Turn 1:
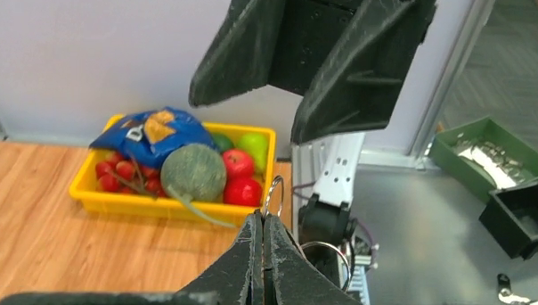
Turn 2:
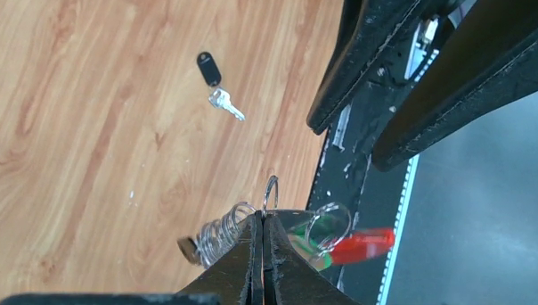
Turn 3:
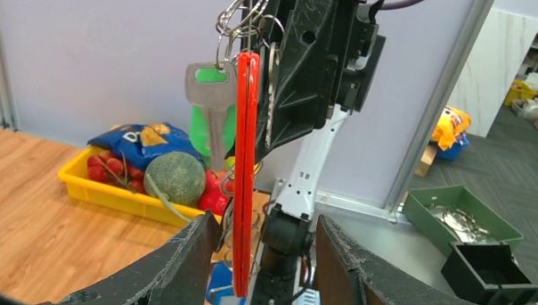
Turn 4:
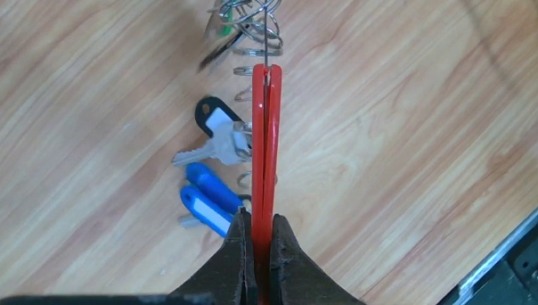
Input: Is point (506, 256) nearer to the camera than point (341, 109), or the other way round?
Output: point (341, 109)
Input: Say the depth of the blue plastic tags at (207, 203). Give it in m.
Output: 0.250 metres
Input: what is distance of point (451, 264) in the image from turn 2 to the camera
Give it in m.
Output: 0.501 metres
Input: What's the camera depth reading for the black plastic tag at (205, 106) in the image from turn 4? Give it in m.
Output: 0.245 metres
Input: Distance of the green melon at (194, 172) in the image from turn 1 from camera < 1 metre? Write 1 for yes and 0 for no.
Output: 1
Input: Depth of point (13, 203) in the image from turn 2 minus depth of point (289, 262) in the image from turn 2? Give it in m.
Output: 0.345 metres
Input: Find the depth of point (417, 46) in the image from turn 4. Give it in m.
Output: 0.277 metres
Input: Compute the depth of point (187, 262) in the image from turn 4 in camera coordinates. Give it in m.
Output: 0.266 metres
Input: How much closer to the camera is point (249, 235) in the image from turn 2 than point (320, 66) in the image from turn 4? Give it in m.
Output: 0.141 metres
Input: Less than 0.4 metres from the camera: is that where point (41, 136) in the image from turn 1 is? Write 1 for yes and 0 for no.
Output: 0
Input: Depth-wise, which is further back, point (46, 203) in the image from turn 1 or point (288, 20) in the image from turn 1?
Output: point (46, 203) in the image from turn 1
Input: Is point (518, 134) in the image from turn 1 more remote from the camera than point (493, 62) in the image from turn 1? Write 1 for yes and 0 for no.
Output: 0
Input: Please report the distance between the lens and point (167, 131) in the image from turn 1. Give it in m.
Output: 0.770 metres
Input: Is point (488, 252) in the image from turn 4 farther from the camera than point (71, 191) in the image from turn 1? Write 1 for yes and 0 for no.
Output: 0
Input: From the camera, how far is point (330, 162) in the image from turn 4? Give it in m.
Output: 0.279 metres
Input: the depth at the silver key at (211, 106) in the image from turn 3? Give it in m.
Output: 0.170 metres
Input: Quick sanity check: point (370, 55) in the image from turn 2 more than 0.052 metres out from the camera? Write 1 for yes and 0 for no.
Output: 1
